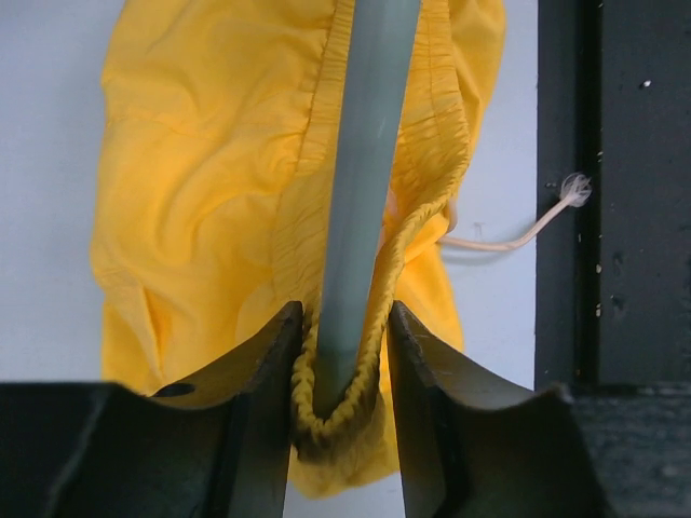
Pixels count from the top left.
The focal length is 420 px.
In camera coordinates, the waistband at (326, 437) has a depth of 11.0 cm.
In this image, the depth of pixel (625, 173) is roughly 28.4 cm.
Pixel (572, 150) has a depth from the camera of 29.1 cm.
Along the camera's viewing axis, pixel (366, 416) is 11.7 cm out.
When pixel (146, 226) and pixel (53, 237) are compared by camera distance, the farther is pixel (53, 237).
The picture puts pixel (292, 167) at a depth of 23.2 cm.
